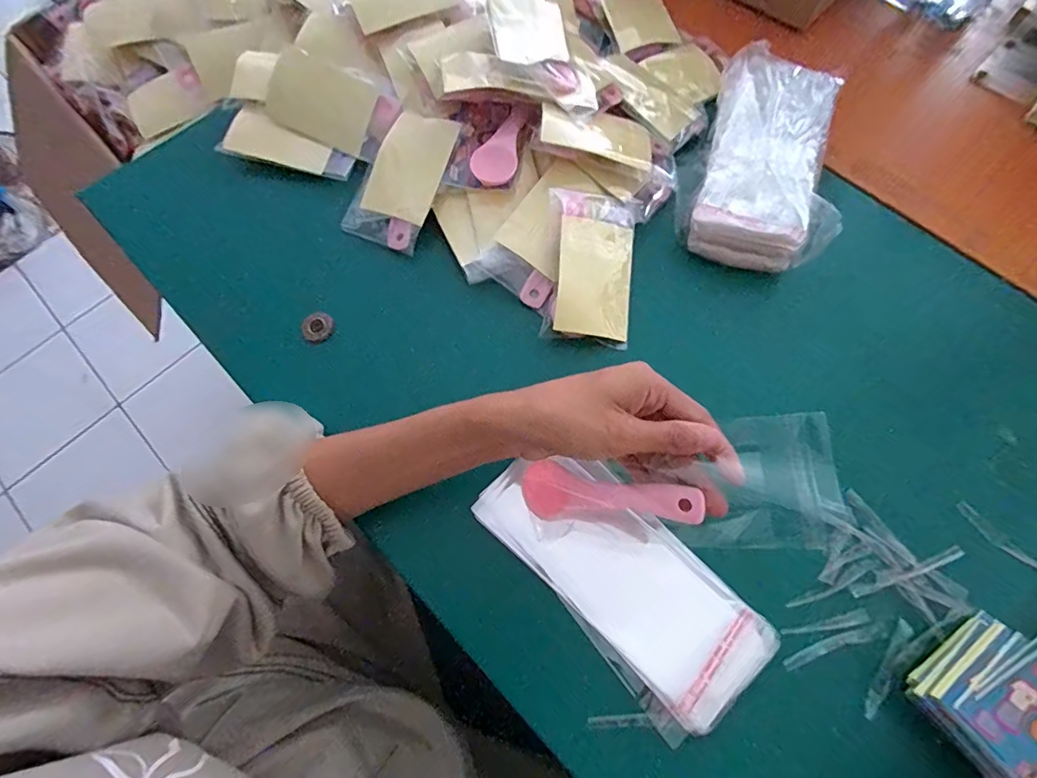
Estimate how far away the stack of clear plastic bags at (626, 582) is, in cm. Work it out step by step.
Edge pixels: (503, 473), (739, 696)
True size ≈ 21.4 cm
Size in pixels = √((739 − 503)² + (696 − 473)²) = 325 px
Focal length ≈ 490 px
Depth = focal length × true size / size in pixels = 490 × 21.4 / 325 = 32.3 cm
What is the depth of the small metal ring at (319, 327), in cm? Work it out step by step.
Edge pixels: (300, 327), (334, 327)
True size ≈ 2.6 cm
Size in pixels = 334 − 300 = 34 px
Depth = focal length × true size / size in pixels = 490 × 2.6 / 34 = 37.5 cm
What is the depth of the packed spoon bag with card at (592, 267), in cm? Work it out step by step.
Edge pixels: (594, 194), (584, 337)
True size ≈ 11.1 cm
Size in pixels = √((594 − 584)² + (337 − 194)²) = 143 px
Depth = focal length × true size / size in pixels = 490 × 11.1 / 143 = 38.0 cm
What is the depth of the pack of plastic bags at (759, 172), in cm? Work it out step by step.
Edge pixels: (762, 40), (762, 272)
True size ≈ 19.4 cm
Size in pixels = 272 − 40 = 232 px
Depth = focal length × true size / size in pixels = 490 × 19.4 / 232 = 41.0 cm
